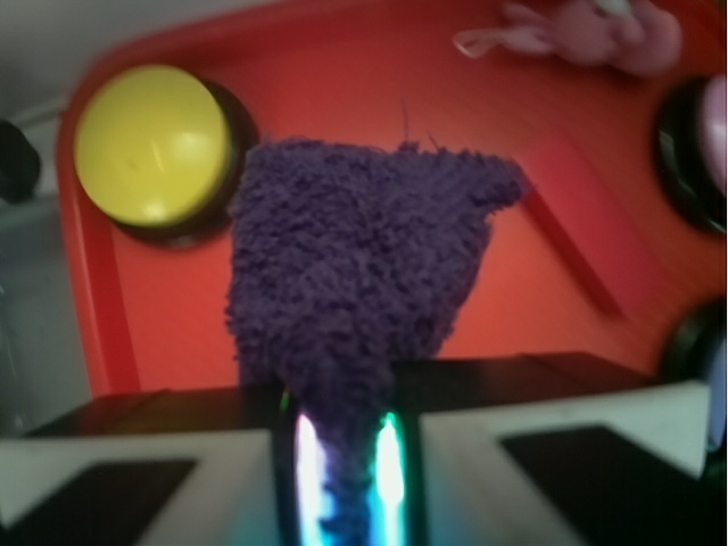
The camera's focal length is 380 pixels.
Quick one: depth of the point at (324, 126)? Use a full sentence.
The point at (324, 126) appears at a camera distance of 219 millimetres.
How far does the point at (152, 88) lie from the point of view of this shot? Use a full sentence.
Seen from the camera, the point at (152, 88) lies at a depth of 193 millimetres.
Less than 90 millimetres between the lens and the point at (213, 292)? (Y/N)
N.
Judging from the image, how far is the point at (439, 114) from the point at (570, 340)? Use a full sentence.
The segment joining the point at (439, 114) and the point at (570, 340) has a length of 152 millimetres.
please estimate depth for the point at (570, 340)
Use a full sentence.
Measured from the camera, the point at (570, 340) is 212 millimetres away.
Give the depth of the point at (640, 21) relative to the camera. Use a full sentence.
The estimated depth of the point at (640, 21) from the camera is 190 millimetres.
